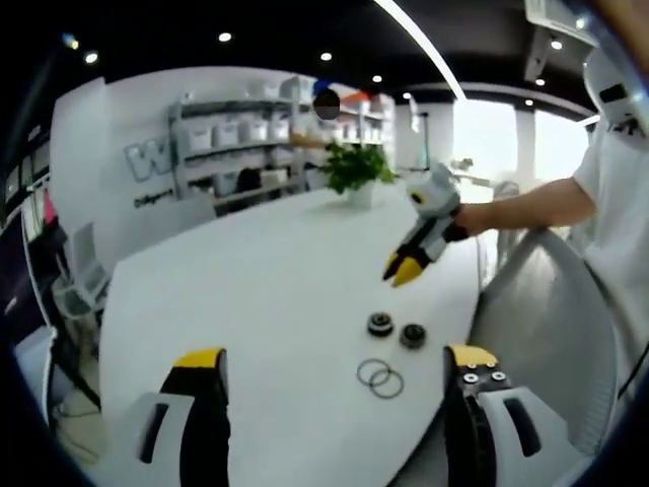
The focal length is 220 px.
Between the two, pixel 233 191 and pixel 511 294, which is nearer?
pixel 511 294

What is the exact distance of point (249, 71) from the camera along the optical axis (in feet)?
6.864

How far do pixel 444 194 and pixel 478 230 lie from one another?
0.103 metres

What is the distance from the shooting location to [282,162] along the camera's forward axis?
9.436 feet

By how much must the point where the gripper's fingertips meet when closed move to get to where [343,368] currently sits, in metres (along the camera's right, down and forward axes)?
(0.014, 0.105, 0.148)

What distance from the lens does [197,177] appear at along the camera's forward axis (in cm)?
216.4

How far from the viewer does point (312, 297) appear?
0.416 m

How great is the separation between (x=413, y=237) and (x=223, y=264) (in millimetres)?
510

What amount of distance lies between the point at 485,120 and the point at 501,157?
0.918m

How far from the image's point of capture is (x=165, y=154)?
1759 millimetres

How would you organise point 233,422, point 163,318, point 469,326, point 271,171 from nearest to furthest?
point 233,422, point 469,326, point 163,318, point 271,171

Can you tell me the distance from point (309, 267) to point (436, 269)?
308 mm

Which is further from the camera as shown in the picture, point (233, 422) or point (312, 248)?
point (312, 248)

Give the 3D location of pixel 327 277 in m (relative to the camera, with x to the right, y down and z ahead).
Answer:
(-0.008, 0.063, 0.479)

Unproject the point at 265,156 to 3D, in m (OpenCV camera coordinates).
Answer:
(-0.924, -1.311, 2.756)

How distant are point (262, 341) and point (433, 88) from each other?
5.446 m

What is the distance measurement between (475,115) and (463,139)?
0.706 meters

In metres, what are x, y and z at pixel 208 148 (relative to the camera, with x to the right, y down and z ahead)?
(-1.177, -0.971, 1.672)

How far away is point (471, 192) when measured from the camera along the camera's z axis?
1.319m

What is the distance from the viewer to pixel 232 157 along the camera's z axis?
242.2cm

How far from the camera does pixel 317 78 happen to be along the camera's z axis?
2.828 metres

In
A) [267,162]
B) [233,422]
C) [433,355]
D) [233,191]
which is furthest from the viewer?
[267,162]

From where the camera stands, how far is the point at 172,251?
70.5 cm

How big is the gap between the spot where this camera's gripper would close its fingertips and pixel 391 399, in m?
0.172

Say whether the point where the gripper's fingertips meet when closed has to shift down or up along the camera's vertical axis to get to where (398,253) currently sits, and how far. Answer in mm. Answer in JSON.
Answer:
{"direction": "up", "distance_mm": 52}

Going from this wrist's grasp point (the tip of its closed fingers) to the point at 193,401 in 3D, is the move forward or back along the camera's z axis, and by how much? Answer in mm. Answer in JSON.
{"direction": "back", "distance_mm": 63}

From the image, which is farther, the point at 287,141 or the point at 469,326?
the point at 287,141
